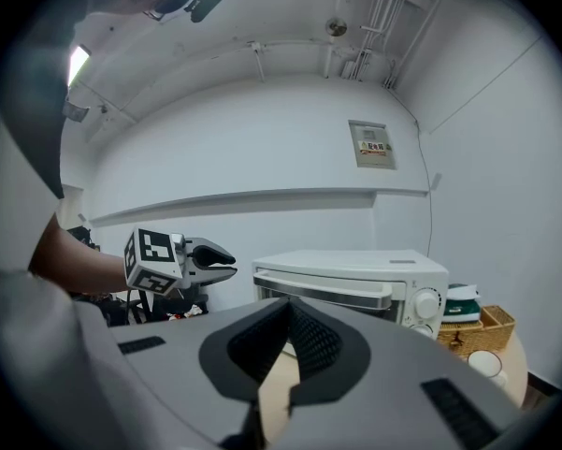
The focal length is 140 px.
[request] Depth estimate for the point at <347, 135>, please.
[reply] 116.9 cm.
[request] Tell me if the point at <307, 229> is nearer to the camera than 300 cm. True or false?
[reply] True.
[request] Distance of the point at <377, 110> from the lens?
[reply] 115.6 cm.
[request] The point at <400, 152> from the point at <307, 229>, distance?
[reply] 129.4 cm.
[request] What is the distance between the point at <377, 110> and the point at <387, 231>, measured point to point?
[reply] 138.1 cm.
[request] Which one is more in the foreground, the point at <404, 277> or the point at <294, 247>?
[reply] The point at <404, 277>.
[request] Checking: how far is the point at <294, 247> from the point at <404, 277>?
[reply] 113.3 cm.
